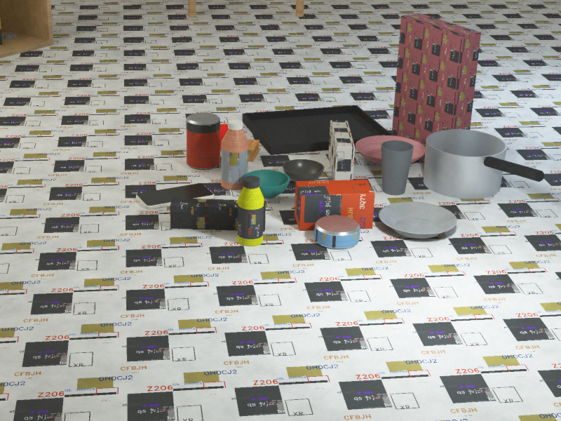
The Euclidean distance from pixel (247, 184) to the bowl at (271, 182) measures 29 centimetres.
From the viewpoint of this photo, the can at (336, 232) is 184 centimetres away.
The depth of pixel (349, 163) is 212 centimetres.
